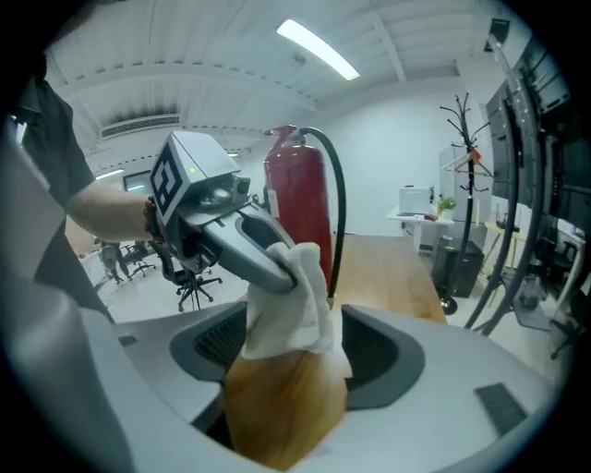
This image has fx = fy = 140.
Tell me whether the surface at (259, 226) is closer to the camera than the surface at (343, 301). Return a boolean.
True
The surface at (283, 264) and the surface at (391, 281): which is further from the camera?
The surface at (391, 281).
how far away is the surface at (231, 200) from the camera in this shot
143 millimetres.
